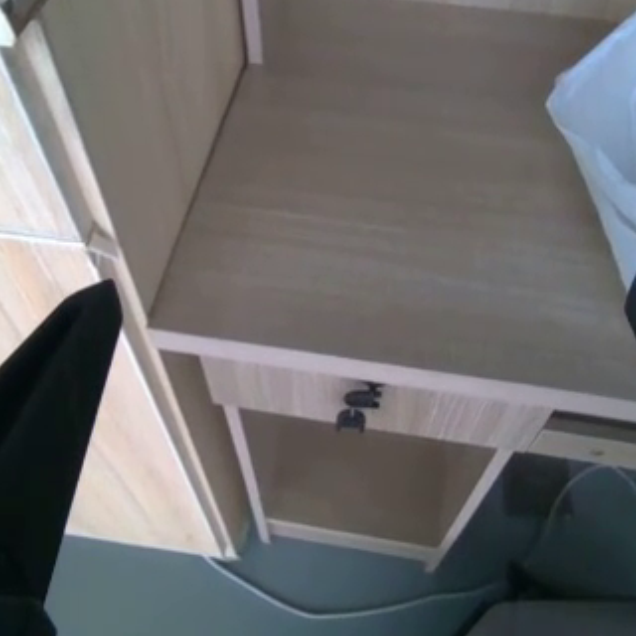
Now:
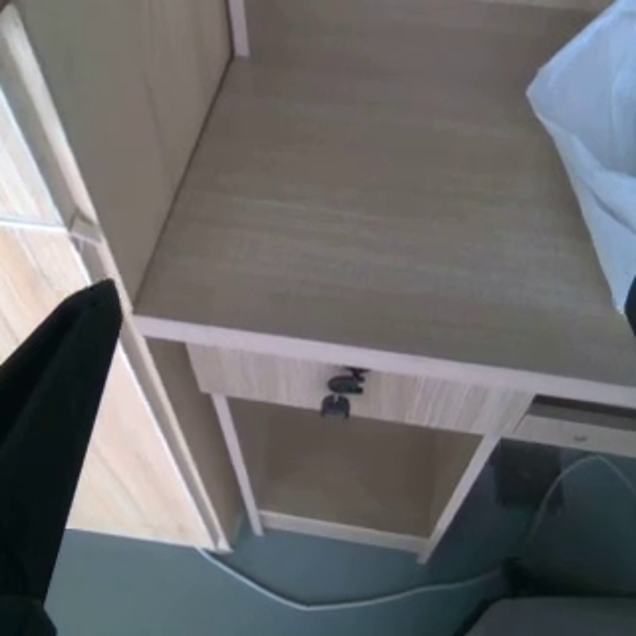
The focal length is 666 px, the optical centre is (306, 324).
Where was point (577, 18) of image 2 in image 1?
[594, 27]
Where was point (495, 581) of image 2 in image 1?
[500, 587]
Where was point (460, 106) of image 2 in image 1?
[475, 116]
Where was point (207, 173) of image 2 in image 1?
[221, 184]
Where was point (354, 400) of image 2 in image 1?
[370, 414]
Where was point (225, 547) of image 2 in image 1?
[232, 555]
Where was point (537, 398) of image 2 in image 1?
[555, 413]
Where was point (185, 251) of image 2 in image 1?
[200, 263]
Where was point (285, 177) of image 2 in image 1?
[300, 188]
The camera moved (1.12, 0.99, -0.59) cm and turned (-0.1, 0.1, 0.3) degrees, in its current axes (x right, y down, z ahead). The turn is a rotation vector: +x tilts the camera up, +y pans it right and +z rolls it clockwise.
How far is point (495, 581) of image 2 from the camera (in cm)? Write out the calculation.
Same point in image 1: (500, 587)
Lens distortion: small
Corrected for the turn = (500, 587) rotated by (0.1, -0.1, -0.3) degrees = (500, 585)
Shift in x = 500 - 495 = 5 px, too small to triangulate
Depth: about 104.6 cm
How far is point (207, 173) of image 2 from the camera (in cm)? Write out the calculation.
Same point in image 1: (221, 184)
Lens distortion: small
Corrected for the turn = (221, 184) rotated by (0.1, -0.1, -0.3) degrees = (219, 183)
Shift in x = 219 - 207 = 12 px
Pixels from centre = 219 - 306 = -87 px
Depth = (focal length * move right - pixels from centre * move ahead) / shift = (666 * 1.12 - (-87) * (-0.59)) / 12 = (745.92 - 51.33) / 12 = 694.59 / 12 = 57.9 cm
